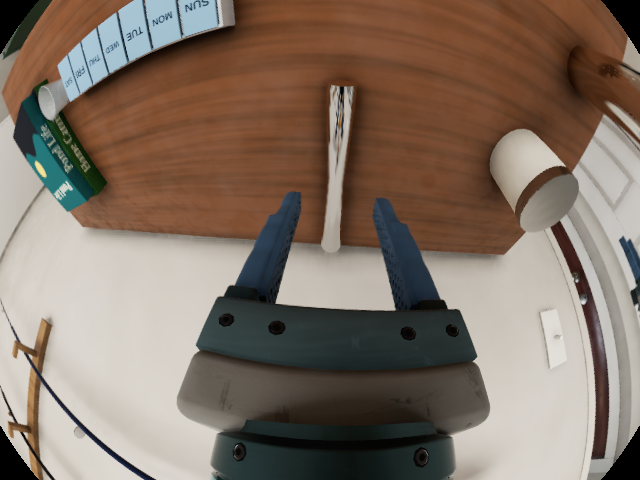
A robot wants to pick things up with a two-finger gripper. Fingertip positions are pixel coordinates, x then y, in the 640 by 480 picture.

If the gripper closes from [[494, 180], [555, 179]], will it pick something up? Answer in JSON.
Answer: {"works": false, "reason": "finger_hits_object"}

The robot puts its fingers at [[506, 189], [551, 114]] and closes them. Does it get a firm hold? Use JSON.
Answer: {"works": false, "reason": "finger_hits_object"}

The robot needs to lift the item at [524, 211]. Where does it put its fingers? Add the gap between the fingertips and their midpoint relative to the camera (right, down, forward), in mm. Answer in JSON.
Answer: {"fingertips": [[508, 209], [563, 158]], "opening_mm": 90, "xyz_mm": [222, -56, 146]}

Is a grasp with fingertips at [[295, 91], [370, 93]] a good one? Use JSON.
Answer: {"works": false, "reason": "off_balance"}

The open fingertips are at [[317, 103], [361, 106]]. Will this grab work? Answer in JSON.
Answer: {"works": false, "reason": "off_balance"}

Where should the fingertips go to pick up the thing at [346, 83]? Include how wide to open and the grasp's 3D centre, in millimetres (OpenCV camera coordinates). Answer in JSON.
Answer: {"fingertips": [[317, 180], [354, 182]], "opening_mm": 40, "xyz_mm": [17, -63, 234]}

